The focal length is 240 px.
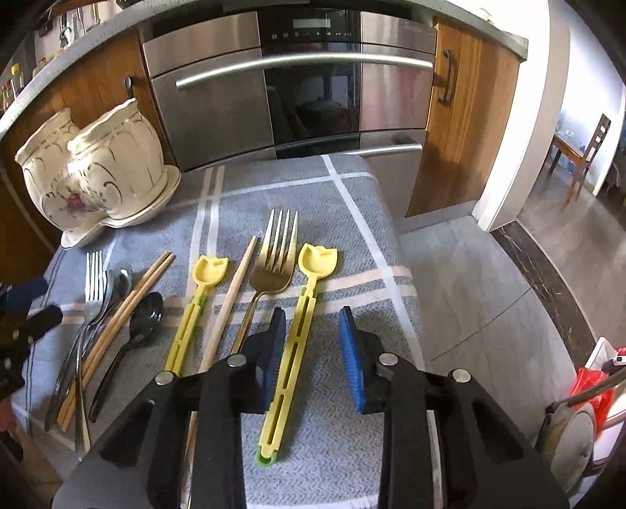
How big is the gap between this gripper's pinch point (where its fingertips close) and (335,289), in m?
0.03

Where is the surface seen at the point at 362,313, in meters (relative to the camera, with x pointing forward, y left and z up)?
(0.138, -0.031, -0.033)

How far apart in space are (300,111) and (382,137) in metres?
0.21

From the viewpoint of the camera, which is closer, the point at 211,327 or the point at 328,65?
the point at 211,327

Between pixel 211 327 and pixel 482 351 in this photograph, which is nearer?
pixel 211 327

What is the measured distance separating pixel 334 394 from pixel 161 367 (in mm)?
107

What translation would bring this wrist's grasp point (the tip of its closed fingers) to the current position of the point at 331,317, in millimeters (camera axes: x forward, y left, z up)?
(9, -12, 1)

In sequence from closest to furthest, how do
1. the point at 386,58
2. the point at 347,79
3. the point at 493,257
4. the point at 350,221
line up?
the point at 350,221, the point at 386,58, the point at 347,79, the point at 493,257

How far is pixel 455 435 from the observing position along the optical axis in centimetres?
4.4

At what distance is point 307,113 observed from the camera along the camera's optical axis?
42.5cm

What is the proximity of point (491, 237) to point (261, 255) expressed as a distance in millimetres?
1071

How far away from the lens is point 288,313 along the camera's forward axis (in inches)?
5.60

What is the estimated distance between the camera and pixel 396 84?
410mm

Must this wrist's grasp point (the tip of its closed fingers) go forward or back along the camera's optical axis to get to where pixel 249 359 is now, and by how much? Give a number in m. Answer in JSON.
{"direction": "back", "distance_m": 0.051}

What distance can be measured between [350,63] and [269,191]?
367mm

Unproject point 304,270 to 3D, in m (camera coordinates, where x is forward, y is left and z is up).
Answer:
(0.154, 0.004, -0.009)

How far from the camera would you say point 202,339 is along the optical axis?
0.13 meters

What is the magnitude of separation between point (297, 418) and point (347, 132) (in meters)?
0.53

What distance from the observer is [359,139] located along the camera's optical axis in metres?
0.50

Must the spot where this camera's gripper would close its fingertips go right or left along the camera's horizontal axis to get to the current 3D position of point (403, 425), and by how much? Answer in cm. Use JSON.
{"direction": "right", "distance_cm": 2.4}

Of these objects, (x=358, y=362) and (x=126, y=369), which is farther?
(x=126, y=369)

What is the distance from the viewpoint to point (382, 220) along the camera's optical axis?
0.18 meters

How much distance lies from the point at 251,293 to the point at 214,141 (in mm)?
386

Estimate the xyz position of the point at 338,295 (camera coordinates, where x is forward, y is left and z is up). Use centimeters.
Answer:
(14.7, -1.7, -2.4)

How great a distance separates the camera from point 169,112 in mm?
325

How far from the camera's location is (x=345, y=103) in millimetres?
428

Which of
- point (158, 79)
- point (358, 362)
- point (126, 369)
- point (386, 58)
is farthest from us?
point (386, 58)
